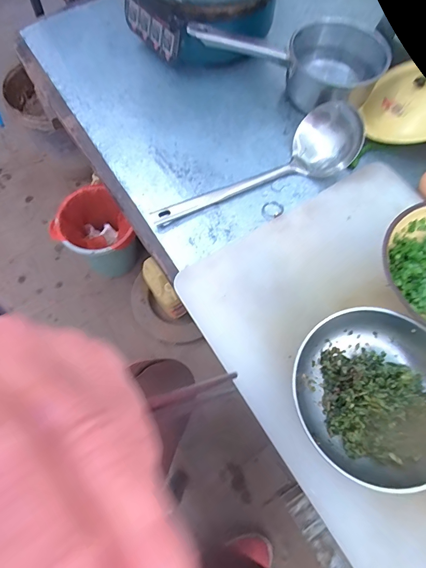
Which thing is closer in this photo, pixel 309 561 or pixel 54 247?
pixel 309 561

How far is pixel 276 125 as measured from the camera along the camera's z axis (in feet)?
2.032

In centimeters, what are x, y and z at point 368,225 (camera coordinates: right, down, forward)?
(23.1, -8.7, 52.7)

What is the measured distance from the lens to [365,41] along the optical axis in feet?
1.956

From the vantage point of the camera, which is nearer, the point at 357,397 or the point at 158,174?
the point at 357,397

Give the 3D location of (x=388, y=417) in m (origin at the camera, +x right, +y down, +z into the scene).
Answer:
(0.194, 0.148, 0.391)

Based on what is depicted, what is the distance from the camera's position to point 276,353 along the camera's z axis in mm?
487

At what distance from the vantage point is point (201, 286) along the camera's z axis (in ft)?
1.606

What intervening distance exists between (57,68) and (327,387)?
724mm

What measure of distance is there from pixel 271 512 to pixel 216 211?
34.20 inches

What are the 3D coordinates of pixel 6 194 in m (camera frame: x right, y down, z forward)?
(-0.777, -0.336, 1.332)

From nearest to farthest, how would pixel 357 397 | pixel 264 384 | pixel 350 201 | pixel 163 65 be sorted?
1. pixel 357 397
2. pixel 264 384
3. pixel 350 201
4. pixel 163 65

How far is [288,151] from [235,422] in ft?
2.517

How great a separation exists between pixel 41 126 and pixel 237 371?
40.20 inches

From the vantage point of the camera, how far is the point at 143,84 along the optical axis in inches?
26.15

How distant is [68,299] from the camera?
1.214 meters

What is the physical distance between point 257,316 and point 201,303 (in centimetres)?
7.9

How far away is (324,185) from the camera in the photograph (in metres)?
0.571

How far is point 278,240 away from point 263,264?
0.045 m

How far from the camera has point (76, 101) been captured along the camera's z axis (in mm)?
640

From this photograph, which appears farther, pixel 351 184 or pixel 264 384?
pixel 351 184

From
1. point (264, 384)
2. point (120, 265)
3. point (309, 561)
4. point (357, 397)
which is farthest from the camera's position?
point (120, 265)

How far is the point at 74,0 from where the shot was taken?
757 millimetres
